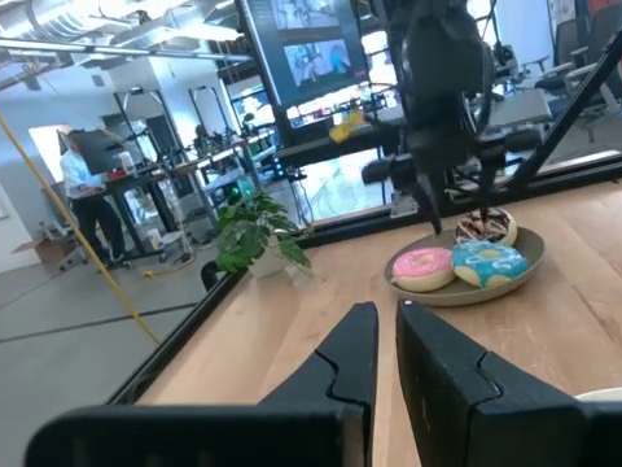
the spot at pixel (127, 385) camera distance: 0.5 m.
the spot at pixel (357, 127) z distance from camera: 1.2 m.
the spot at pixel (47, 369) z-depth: 2.7 m.
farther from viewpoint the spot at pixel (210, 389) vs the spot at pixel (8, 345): The spot at pixel (8, 345).
